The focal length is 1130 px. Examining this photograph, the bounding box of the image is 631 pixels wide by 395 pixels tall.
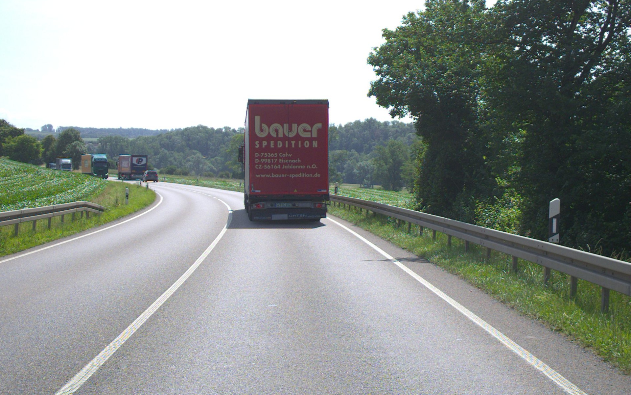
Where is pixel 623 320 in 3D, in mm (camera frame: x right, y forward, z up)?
(3040, 11045, -1233)

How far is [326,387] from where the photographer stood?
8230 mm

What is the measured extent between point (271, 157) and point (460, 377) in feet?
86.2

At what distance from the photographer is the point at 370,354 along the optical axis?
32.3ft

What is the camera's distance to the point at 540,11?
24073mm

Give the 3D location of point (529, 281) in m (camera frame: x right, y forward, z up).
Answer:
(2.86, 14.84, -1.16)

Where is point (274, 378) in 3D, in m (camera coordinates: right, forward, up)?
(-0.30, 8.60, -1.40)

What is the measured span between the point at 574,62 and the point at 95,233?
45.2 feet

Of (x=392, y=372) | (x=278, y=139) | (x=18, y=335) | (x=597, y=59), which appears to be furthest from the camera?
(x=278, y=139)

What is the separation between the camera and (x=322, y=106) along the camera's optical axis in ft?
114

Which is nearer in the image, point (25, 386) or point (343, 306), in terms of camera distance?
point (25, 386)

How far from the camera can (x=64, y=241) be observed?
26.4 m

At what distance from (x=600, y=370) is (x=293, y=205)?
26.2m

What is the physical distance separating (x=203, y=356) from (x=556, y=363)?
298cm

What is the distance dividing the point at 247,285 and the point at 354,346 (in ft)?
19.1

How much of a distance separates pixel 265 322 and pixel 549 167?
12919mm

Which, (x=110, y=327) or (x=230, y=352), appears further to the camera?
(x=110, y=327)

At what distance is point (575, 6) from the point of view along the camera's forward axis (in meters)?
23.0

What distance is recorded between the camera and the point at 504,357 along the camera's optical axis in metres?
9.73

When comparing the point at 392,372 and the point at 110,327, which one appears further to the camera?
the point at 110,327

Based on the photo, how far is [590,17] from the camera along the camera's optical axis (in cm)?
2309

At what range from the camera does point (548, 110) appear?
2352 centimetres

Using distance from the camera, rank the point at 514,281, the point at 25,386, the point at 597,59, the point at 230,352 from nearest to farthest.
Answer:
the point at 25,386, the point at 230,352, the point at 514,281, the point at 597,59
